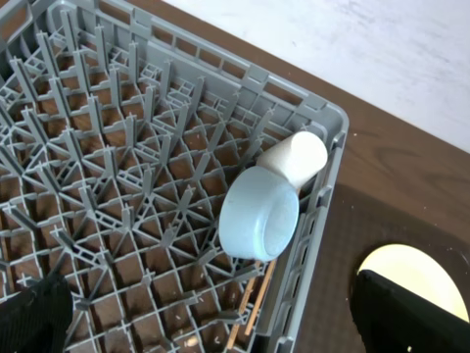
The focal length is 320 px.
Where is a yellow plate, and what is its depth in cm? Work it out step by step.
Location: (398, 261)
Edge pixels: (372, 252), (460, 294)
Size in the image = sqrt((460 - 372)**2 + (294 - 252)**2) = 98 px
Physical size ~ 14.5 cm
Distance from the camera = focal length * physical size / size in the image = 320 * 14.5 / 98 = 47.3 cm
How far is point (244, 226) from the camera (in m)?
0.352
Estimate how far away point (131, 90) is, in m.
0.516
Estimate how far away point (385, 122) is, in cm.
61.5
